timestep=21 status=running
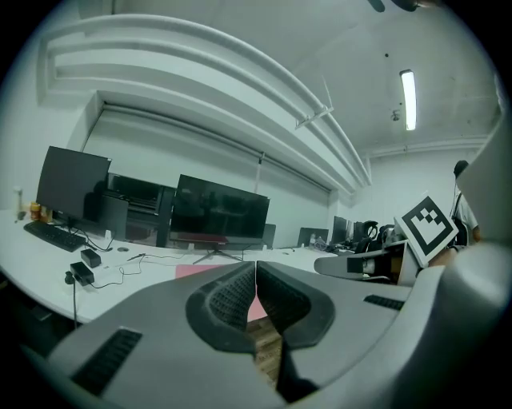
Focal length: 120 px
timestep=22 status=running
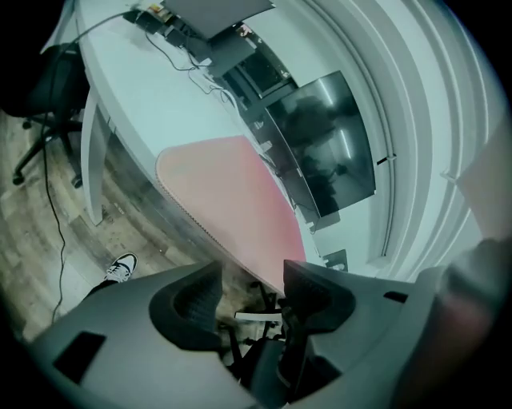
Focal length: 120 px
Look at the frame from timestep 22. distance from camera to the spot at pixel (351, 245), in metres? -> Around 1.31m.
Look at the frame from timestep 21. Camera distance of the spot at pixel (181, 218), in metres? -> Around 0.60m.
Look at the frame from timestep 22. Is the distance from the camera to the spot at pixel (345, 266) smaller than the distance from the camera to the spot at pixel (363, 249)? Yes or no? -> Yes.
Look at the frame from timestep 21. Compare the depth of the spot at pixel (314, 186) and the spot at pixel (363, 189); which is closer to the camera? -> The spot at pixel (314, 186).
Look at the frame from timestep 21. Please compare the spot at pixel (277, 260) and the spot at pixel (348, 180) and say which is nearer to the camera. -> The spot at pixel (277, 260).
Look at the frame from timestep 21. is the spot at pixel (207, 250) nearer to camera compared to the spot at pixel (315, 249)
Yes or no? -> Yes.
